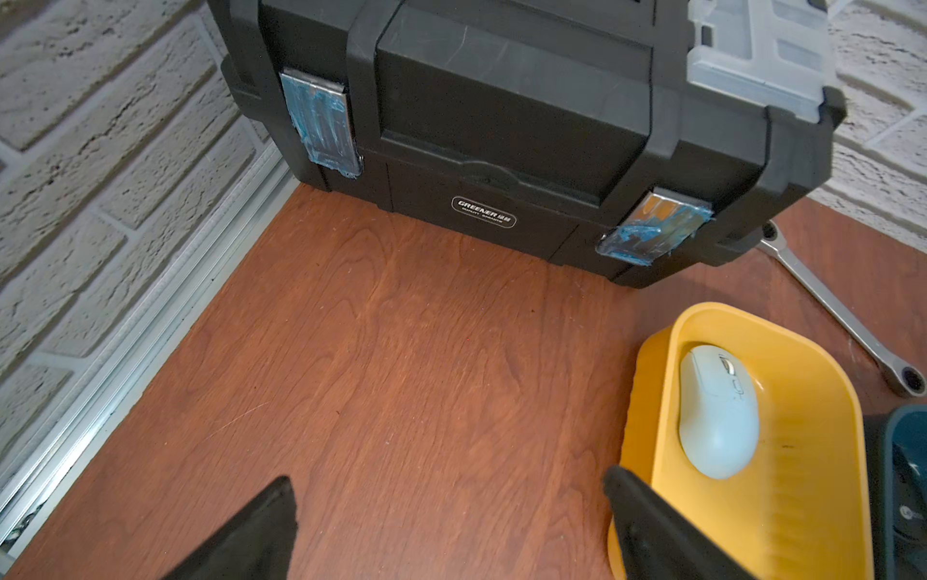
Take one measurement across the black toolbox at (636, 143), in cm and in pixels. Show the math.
Physical span ≈ 40.3 cm
Opposite edges: (275, 143), (831, 143)
Span in the image = 831 − 275 = 556 px
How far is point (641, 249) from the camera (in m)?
0.264
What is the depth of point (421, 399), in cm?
29.7
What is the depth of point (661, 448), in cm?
24.1
